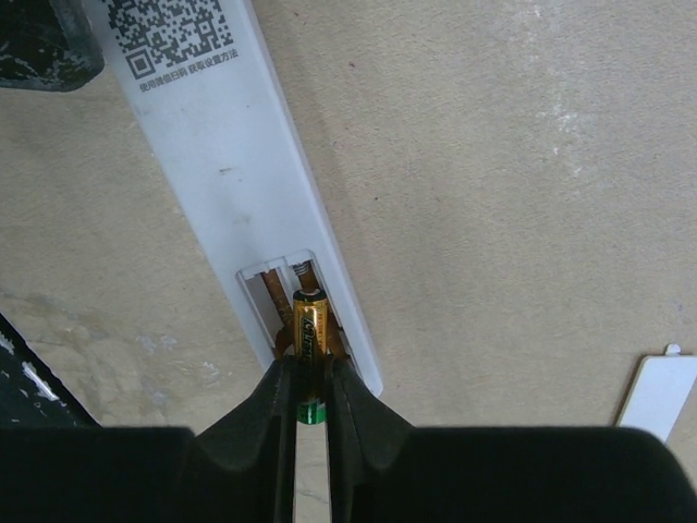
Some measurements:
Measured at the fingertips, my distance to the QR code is 3.8 inches.
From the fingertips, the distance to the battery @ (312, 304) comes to 0.7 inches.
